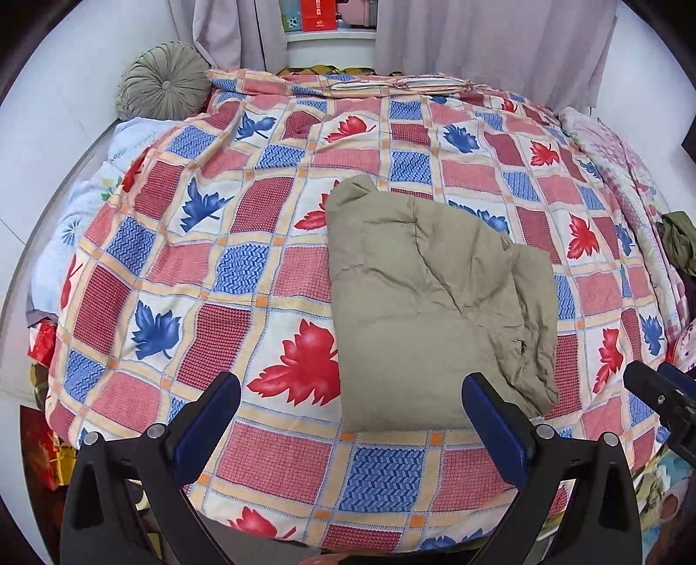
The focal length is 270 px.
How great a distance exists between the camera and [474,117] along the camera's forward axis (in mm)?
604

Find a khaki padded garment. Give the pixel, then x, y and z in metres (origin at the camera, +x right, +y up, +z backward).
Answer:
[426,304], at (0.087, -0.008, -0.298)

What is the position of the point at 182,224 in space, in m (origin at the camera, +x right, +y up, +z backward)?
(-0.345, 0.152, -0.463)

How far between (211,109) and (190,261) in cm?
54.8

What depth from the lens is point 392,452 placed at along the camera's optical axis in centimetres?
31.3

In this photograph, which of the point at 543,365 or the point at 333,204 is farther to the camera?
the point at 333,204

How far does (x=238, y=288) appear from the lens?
1.343ft

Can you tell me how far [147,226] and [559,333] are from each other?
828 millimetres

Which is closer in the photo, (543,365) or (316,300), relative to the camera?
(543,365)

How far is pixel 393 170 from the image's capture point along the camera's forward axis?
53.7cm

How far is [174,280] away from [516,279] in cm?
55.6

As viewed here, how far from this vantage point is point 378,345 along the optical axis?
302mm

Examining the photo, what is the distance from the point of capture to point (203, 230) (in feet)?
1.514

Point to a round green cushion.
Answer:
[163, 81]

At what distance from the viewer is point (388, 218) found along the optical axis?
0.326 m

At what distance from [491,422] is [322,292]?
343 mm

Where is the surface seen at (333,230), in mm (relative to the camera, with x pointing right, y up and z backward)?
(-24, 95, -372)

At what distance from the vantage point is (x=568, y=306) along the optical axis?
15.64 inches

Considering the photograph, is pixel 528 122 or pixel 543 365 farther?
pixel 528 122
